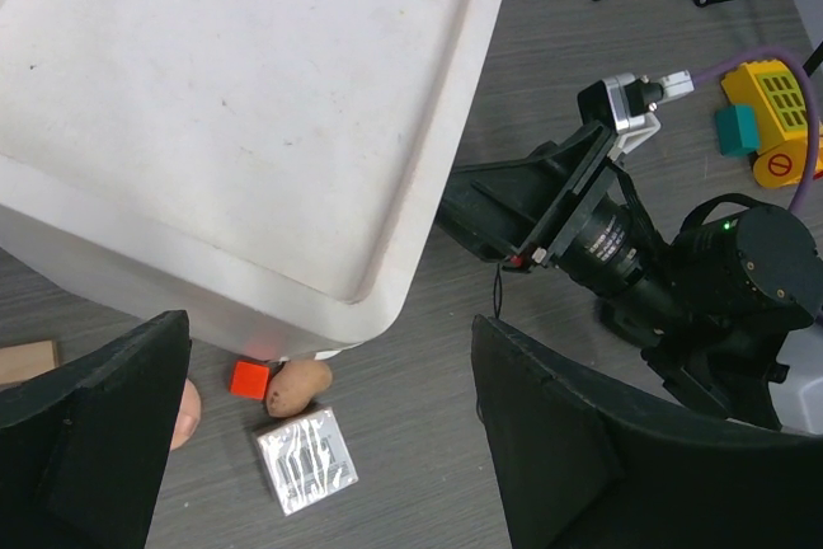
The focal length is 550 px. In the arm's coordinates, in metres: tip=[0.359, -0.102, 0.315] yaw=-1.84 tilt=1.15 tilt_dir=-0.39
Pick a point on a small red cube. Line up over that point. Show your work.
Small red cube: pixel (249, 380)
Spot straight below the gripper: (242, 375)
Error right in the image ~ 0.005 m
Error up in the image ~ -0.004 m
Image right, in the arm's axes = (cos(yaw), sin(yaw)) = (cos(-1.84), sin(-1.84)) = (-0.266, -0.964)
Image up, in the arm's axes = (-sin(yaw), cos(yaw)) = (0.964, -0.266)
Move = error right * image right + error up * image up = 0.005 * (-0.266, -0.964) + (-0.004) * (0.964, -0.266) = (-0.005, -0.004) m
Target = tip + move = (0.359, -0.102) + (-0.005, -0.004) = (0.354, -0.106) m
Distance to move = sqrt((-0.005)**2 + (-0.004)**2) = 0.006 m
Lined up before the move (within 0.02 m)? 0.006 < 0.02, so yes
